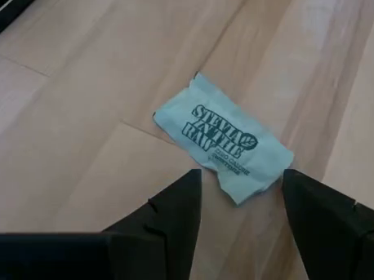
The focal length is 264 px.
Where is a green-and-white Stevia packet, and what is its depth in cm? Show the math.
Location: (223, 149)
Edges: (179, 93), (271, 185)
Span in pixels = √((271 − 179)² + (185 − 93)²) = 130 px
Physical span ≈ 5.9 cm
Distance = focal length × physical span / span in pixels = 264 × 5.9 / 130 = 12.0 cm
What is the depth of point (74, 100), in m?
0.125
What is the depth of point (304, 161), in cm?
11.2
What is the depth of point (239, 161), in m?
0.112
